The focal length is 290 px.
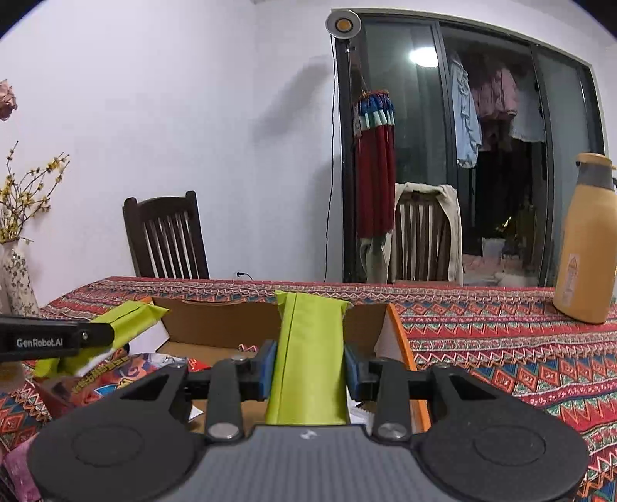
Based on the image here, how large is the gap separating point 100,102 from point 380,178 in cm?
124.0

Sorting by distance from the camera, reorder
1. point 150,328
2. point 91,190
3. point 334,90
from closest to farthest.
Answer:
point 150,328 → point 91,190 → point 334,90

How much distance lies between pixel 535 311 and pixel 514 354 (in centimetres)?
18.7

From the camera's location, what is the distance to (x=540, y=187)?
8.337 feet

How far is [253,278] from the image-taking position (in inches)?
73.74

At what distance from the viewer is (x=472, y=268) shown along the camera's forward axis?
2.888 m

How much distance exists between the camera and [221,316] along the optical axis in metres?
0.354

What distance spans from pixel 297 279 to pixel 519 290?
1.547 metres

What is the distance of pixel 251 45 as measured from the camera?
4.889 ft

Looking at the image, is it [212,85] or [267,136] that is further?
[267,136]

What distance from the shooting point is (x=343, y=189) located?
5.527 ft

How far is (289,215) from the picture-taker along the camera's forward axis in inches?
72.36

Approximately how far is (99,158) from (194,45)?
0.814 metres

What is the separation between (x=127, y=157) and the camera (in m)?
0.753

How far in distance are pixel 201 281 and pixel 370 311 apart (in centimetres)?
46.0

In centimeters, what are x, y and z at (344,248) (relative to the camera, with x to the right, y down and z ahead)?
(22.7, -20.1, 185.2)

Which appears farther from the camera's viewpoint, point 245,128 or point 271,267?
point 271,267

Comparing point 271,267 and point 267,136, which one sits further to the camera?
point 271,267

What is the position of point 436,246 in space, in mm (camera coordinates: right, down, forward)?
(688, -178, 1441)

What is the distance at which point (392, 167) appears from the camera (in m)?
1.316

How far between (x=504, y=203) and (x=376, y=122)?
269.0 centimetres

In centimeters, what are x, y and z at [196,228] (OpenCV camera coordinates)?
(-48.2, -21.6, 114.6)

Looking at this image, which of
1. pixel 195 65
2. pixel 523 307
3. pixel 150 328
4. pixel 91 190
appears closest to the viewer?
pixel 150 328
